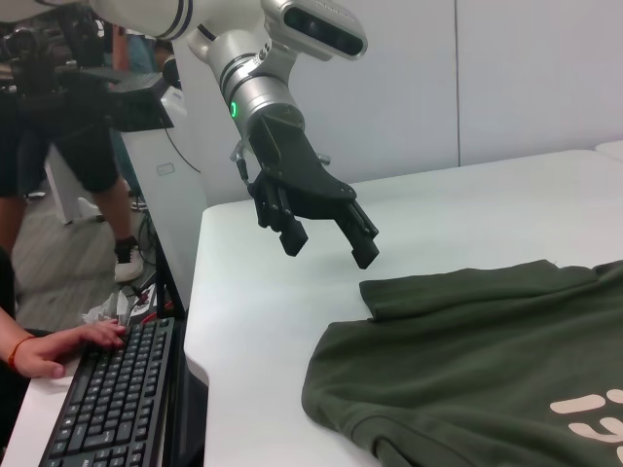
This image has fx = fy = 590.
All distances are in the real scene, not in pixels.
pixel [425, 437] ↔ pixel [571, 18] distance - 69.3 cm
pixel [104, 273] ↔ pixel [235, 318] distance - 219.8 cm
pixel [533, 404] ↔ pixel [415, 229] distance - 32.5 cm
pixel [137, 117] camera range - 162.4 cm
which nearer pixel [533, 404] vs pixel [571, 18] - pixel [533, 404]
